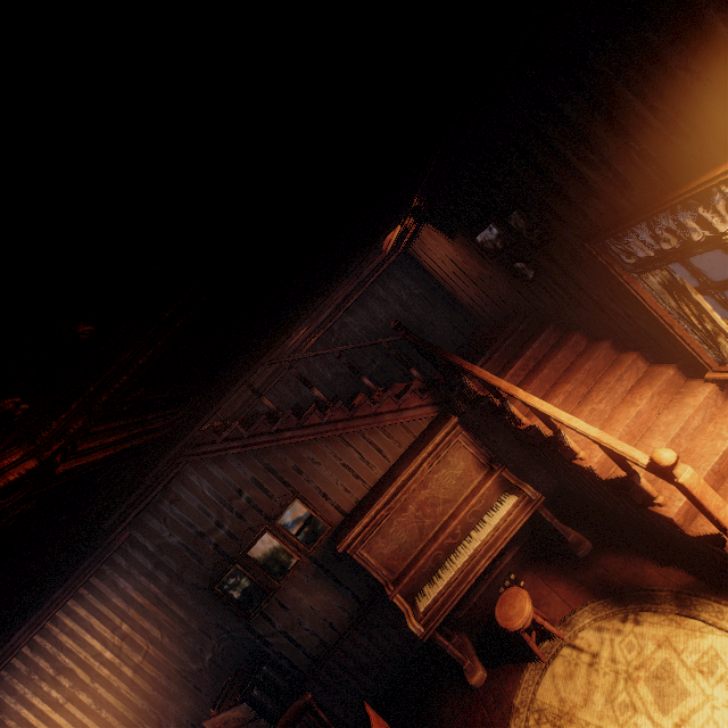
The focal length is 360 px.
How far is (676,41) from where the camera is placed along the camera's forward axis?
1.80m

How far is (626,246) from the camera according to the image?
282 cm

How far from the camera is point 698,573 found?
2.92 metres

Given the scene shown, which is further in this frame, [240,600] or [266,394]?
[266,394]

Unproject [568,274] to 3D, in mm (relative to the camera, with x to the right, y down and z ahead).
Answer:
(2045, -895, 3646)

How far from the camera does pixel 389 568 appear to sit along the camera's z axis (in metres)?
4.11

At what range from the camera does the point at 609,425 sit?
11.5 ft

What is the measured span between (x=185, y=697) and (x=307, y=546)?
12.0 ft

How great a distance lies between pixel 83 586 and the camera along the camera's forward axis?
18.0 feet

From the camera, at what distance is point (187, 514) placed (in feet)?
14.6

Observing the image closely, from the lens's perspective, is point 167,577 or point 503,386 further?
point 167,577

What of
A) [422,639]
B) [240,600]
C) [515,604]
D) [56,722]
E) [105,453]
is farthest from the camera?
[56,722]

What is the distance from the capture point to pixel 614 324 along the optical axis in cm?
372

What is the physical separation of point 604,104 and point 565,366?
2643mm

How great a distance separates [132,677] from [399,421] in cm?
572

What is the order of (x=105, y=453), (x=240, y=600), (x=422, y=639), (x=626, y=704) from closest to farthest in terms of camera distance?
1. (x=105, y=453)
2. (x=626, y=704)
3. (x=422, y=639)
4. (x=240, y=600)

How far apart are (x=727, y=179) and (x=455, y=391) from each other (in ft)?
10.1

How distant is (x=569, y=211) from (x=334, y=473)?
12.3ft

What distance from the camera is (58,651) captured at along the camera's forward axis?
5438 mm

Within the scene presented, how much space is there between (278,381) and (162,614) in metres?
3.98

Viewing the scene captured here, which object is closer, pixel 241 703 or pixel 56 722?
pixel 241 703

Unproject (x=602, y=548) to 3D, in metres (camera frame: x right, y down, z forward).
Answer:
(2.43, 1.89, 3.72)

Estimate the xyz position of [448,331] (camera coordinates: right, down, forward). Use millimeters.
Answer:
(1438, -550, 6176)
